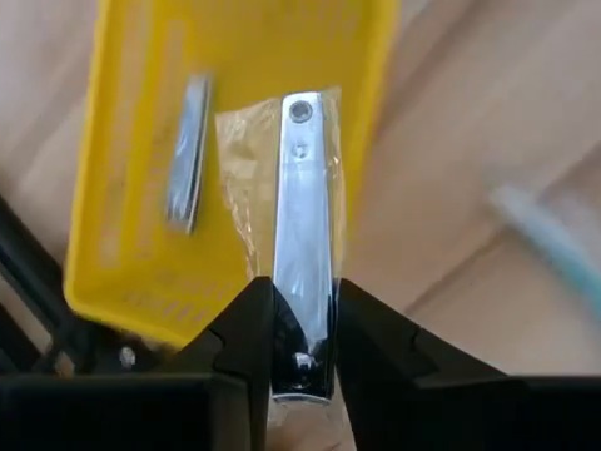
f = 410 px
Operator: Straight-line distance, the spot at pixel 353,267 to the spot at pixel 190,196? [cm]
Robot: 8.7
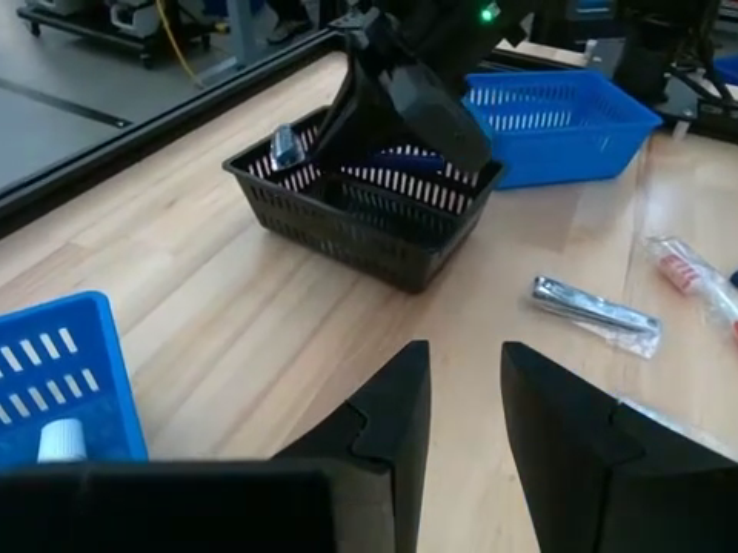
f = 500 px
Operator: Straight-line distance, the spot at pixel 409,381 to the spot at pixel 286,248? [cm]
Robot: 27.0
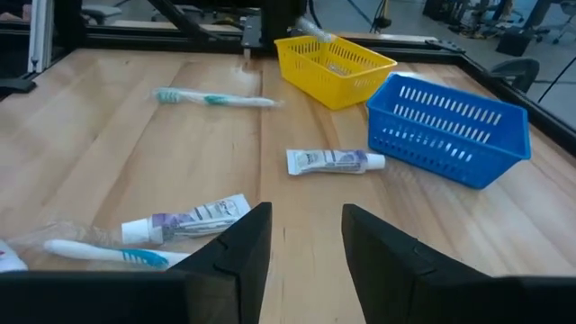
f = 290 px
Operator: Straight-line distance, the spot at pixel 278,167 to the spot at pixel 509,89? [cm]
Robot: 41.2
